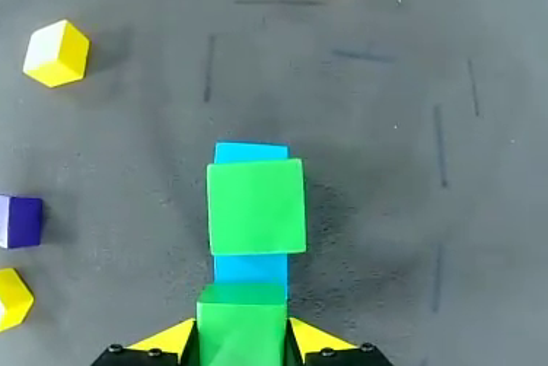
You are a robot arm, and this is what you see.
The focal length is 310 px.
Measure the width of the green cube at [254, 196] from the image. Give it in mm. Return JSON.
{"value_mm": 29}
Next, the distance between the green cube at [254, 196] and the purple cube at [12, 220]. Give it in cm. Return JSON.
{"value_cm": 14}
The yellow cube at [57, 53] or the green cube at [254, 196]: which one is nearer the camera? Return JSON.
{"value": "green cube"}
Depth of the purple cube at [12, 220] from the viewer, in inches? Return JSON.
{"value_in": 5}
